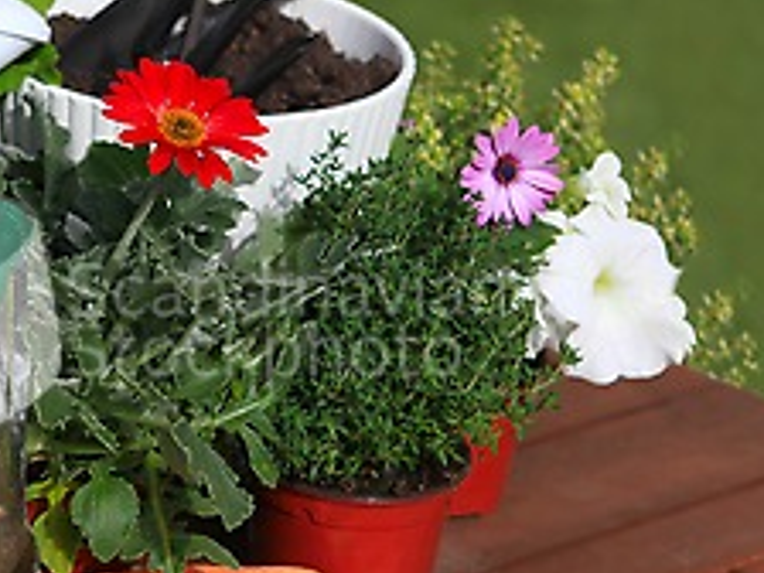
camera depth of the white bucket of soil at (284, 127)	4.9 ft
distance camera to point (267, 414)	4.8 ft
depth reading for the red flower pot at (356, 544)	4.9 ft
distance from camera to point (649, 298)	5.1 ft
